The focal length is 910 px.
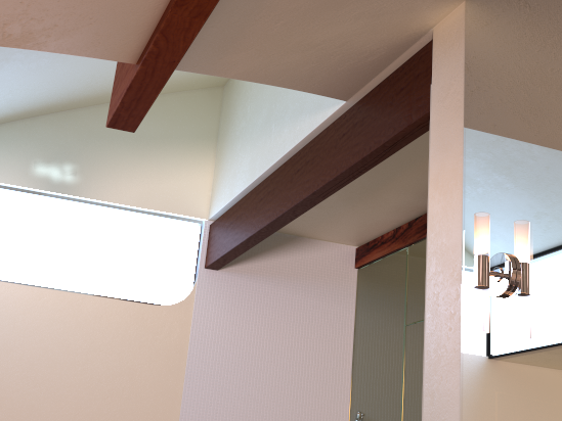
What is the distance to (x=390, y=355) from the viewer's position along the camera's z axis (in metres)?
5.33

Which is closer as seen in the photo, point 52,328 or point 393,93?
point 393,93

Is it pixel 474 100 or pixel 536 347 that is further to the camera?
pixel 474 100

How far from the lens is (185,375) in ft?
17.6

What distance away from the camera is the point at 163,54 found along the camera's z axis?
8.38 ft

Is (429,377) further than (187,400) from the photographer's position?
No

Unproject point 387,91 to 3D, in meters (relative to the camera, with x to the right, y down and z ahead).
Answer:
(0.41, -0.46, 3.58)

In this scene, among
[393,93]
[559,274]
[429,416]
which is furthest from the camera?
[393,93]

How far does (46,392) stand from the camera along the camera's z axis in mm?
5051

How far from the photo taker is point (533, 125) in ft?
8.31

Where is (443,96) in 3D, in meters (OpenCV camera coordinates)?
(0.54, -0.38, 3.10)

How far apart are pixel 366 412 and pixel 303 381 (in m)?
0.43

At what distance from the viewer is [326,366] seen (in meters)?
5.72

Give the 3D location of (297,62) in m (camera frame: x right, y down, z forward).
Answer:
(0.06, -0.52, 3.21)

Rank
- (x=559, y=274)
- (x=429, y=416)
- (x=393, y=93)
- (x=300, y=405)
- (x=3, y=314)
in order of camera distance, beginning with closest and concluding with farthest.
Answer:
(x=559, y=274), (x=429, y=416), (x=393, y=93), (x=3, y=314), (x=300, y=405)

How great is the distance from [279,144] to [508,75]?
2.06 metres

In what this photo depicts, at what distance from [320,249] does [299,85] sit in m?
2.58

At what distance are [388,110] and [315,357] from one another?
2.55 meters

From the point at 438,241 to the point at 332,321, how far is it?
2.98 metres

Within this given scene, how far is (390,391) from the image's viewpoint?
5238mm

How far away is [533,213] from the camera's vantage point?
8.02ft

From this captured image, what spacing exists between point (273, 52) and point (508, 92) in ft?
2.55

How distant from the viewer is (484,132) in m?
2.77
